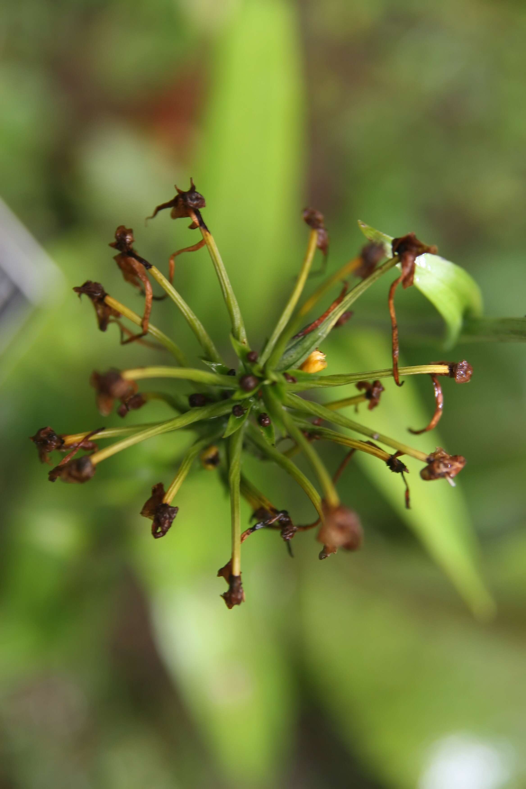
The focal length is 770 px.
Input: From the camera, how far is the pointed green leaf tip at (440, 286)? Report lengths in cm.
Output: 15.6
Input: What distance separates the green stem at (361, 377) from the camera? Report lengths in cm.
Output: 14.0
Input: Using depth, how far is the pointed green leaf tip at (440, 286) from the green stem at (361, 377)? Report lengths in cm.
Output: 3.1
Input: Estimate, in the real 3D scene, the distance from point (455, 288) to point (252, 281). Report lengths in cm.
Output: 8.7
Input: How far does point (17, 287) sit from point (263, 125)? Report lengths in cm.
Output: 8.8
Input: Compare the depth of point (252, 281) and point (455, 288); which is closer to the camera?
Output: point (455, 288)
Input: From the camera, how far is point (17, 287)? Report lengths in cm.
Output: 23.0
